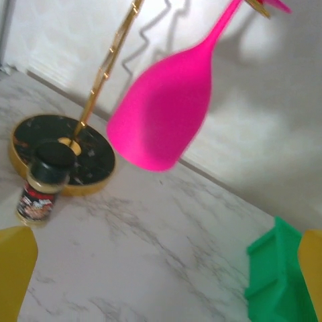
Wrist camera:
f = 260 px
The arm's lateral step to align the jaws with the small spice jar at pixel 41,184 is 12.4 centimeters left.
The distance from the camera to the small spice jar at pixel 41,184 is 25.6 centimeters.
